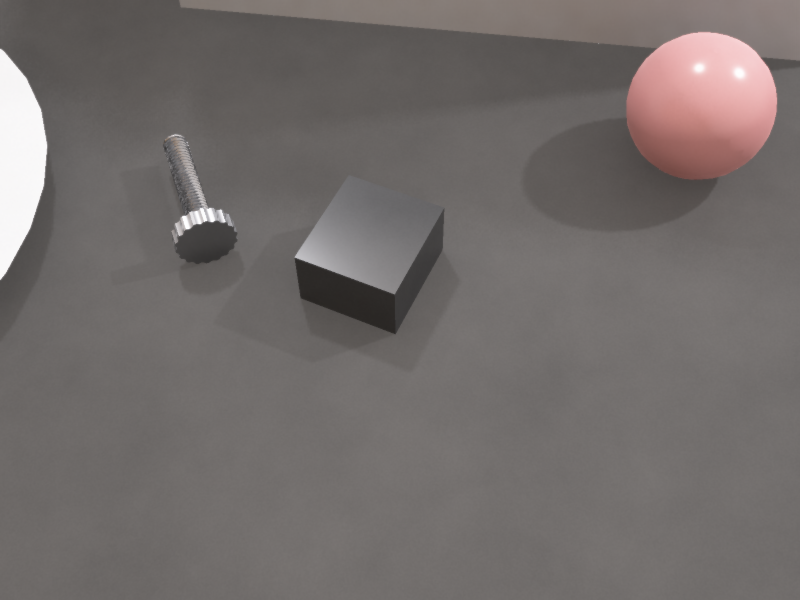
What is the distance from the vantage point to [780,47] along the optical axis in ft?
1.494

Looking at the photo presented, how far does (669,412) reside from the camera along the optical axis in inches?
13.99

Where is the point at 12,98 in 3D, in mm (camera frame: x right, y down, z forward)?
(-162, -84, 427)

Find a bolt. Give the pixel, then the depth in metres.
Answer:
[199, 222], 0.377 metres

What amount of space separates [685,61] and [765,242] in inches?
3.06

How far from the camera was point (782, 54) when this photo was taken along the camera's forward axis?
45.8cm

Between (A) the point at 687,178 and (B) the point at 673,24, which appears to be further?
(B) the point at 673,24

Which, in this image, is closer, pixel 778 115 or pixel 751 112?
pixel 751 112

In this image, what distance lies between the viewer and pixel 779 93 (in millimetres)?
447

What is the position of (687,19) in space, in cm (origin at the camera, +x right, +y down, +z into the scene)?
(12.6, -12.3, 45.0)

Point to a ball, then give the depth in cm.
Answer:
[701,106], 37.6 cm

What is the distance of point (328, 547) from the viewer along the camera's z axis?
0.328 m

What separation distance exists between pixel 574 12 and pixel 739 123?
0.365 feet

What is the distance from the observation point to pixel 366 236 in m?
0.370

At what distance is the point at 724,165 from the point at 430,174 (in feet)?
0.378

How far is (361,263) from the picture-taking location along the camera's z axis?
36.3 cm

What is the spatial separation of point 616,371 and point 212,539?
151 millimetres

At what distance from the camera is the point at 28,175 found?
401 millimetres

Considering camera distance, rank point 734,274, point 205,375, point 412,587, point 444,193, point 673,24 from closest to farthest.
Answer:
point 412,587 < point 205,375 < point 734,274 < point 444,193 < point 673,24
